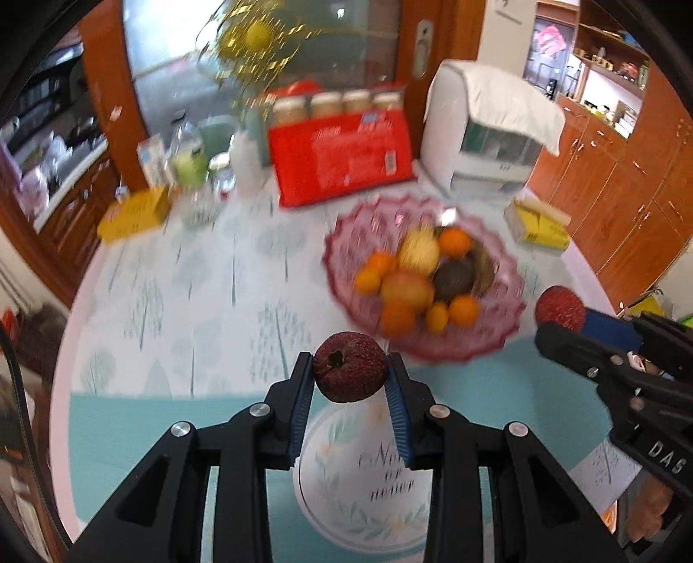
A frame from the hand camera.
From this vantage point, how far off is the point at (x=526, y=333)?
0.343 m
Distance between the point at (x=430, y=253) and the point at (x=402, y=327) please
0.124 m
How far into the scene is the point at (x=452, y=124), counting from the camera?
0.394 m
